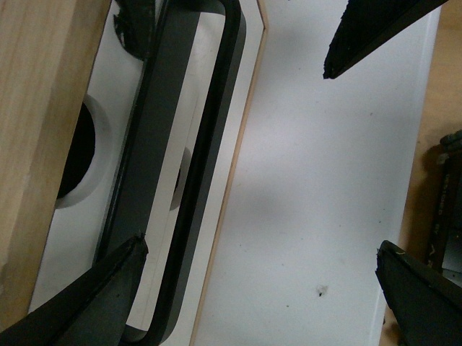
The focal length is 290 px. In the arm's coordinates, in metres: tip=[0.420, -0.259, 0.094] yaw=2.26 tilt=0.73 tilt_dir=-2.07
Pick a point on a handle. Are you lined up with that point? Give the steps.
Handle: at (128, 212)
Going straight down, the gripper lands at: (296, 226)
Offset right in the image: about -0.061 m
Offset up in the image: about 0.009 m
Image right, in the arm's axes = (cos(yaw), sin(yaw)) = (cos(2.26), sin(2.26)) = (-0.636, 0.772)
Image up, in the arm's axes = (-sin(yaw), cos(yaw)) = (-0.772, -0.636)
Move = offset right * image right + offset up * image up = -0.061 * (-0.636, 0.772) + 0.009 * (-0.772, -0.636) = (0.032, -0.053) m
Target = tip + move = (0.420, -0.259) + (0.032, -0.053) = (0.452, -0.312) m
Length of the move = sqrt(0.032^2 + (-0.053)^2) = 0.062 m
Lined up (within 0.02 m)? 0.062 >= 0.02, so no
